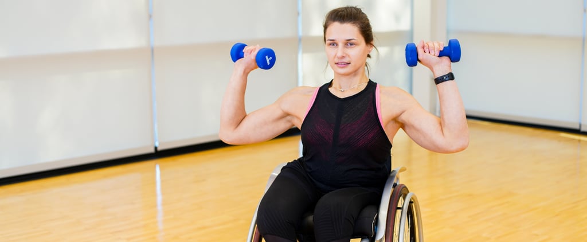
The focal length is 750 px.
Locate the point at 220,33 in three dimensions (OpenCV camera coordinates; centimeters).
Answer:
(-46, -55, 475)

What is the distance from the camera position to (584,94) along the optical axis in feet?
16.8

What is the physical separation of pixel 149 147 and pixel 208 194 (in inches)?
37.8

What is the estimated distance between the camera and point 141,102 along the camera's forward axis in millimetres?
4500

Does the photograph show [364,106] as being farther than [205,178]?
No

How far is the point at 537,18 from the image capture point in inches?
207

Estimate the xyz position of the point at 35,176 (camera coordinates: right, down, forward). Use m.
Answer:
(-1.42, 0.30, 4.14)

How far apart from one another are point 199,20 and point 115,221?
170cm

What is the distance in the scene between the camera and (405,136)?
5.29 meters

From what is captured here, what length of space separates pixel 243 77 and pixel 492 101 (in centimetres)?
380

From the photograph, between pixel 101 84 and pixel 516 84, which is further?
pixel 516 84

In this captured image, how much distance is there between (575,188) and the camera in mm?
3791

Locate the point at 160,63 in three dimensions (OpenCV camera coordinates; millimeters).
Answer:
(-797, -343, 4531)

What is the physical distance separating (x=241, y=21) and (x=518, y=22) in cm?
202

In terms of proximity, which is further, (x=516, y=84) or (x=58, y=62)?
(x=516, y=84)

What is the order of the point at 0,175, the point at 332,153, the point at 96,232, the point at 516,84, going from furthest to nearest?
the point at 516,84
the point at 0,175
the point at 96,232
the point at 332,153

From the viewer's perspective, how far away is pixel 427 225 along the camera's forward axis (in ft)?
10.6

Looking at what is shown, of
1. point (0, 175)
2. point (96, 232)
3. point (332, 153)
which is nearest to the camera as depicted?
point (332, 153)

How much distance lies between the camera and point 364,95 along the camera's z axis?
2250 millimetres

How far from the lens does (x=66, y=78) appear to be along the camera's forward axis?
413 centimetres

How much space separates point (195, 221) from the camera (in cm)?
334

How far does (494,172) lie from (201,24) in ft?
6.41

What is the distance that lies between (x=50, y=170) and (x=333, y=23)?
8.26 ft
